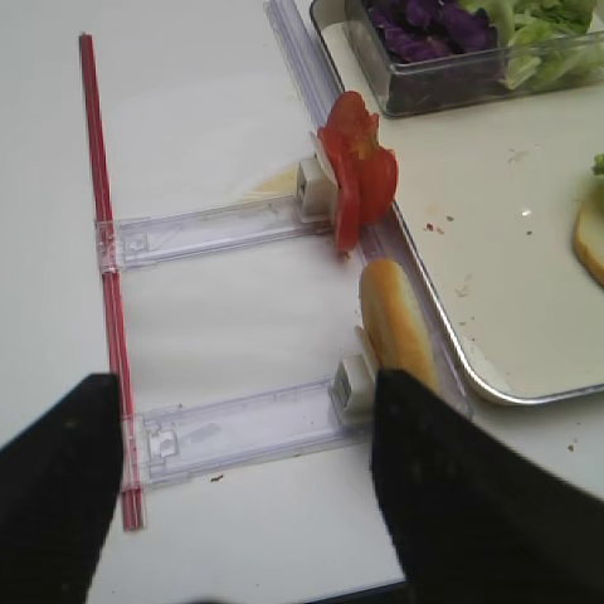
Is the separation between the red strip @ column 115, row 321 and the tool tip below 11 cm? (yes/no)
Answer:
No.
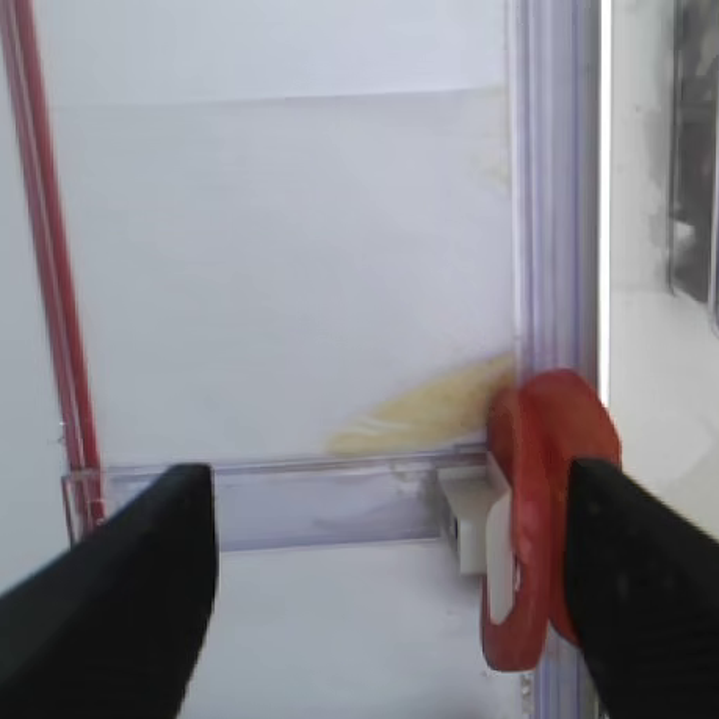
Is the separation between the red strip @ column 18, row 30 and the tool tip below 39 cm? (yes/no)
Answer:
Yes.
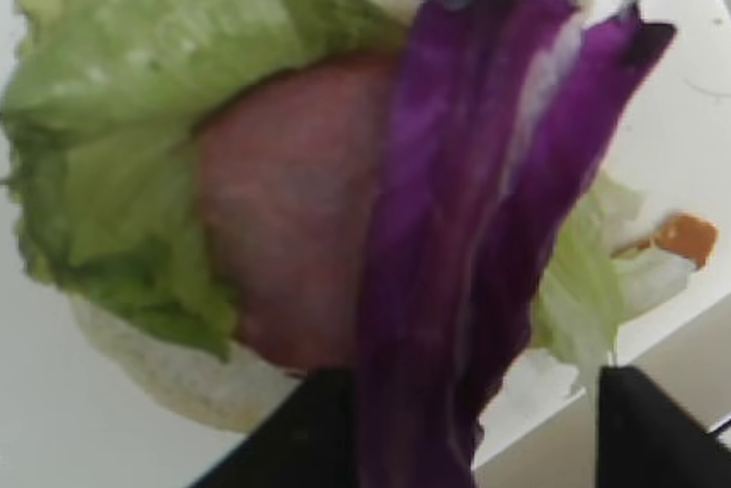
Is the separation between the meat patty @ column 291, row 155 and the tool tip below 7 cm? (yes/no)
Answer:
Yes.
